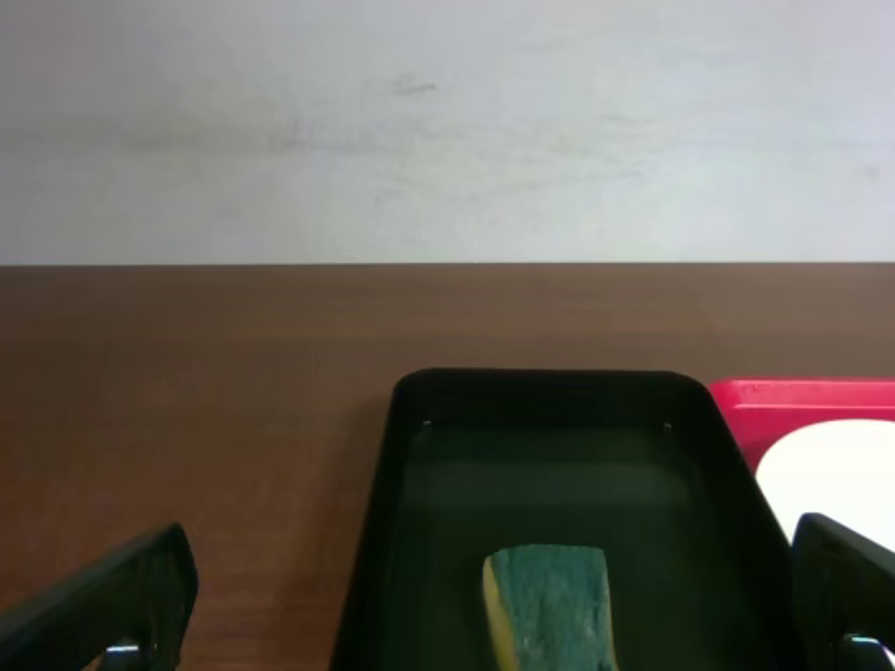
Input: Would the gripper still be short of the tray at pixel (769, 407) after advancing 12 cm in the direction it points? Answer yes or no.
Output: yes
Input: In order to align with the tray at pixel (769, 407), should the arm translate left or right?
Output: right
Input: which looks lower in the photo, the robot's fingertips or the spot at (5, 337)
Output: the robot's fingertips
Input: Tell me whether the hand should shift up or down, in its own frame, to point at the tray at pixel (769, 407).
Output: down
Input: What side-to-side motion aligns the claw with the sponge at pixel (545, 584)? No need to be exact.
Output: right by 2 cm
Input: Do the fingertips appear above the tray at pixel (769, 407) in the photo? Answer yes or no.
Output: no
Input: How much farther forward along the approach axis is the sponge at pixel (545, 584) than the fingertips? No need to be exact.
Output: 11 cm
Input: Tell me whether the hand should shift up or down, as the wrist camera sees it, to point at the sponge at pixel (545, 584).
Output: down
